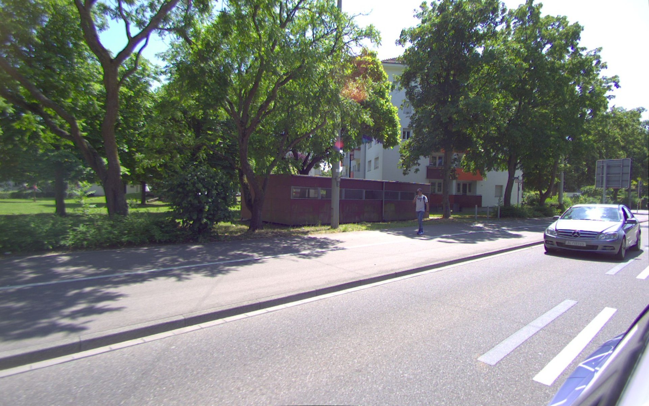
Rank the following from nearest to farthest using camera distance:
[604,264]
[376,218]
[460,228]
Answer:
[604,264] → [460,228] → [376,218]

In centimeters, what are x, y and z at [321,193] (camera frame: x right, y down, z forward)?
(9, -28, 1605)

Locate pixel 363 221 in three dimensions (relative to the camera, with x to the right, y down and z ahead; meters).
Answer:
(2.30, 1.13, 17.97)

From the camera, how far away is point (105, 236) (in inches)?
304

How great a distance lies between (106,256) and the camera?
688cm

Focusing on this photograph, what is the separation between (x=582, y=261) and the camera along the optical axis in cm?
829

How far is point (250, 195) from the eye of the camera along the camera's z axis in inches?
470

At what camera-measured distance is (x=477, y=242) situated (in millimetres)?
10711

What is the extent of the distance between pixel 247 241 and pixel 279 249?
4.94 feet

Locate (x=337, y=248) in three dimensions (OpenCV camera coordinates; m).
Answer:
(0.45, 1.26, 8.87)

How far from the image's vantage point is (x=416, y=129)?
64.2 feet

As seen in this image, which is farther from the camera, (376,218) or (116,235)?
(376,218)

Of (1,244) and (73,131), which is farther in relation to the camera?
(73,131)

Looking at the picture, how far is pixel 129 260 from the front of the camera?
6732 mm

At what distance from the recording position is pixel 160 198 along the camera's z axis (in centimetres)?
942

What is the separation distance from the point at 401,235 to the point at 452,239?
5.48 ft

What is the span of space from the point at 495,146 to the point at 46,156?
3049 centimetres

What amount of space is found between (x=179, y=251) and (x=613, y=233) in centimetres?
1094

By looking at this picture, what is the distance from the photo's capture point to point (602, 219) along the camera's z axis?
30.6ft

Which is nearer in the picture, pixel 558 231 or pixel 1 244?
pixel 1 244

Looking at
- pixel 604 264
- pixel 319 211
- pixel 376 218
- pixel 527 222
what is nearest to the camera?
pixel 604 264

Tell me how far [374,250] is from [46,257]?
23.2 ft

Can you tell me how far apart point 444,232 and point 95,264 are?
449 inches
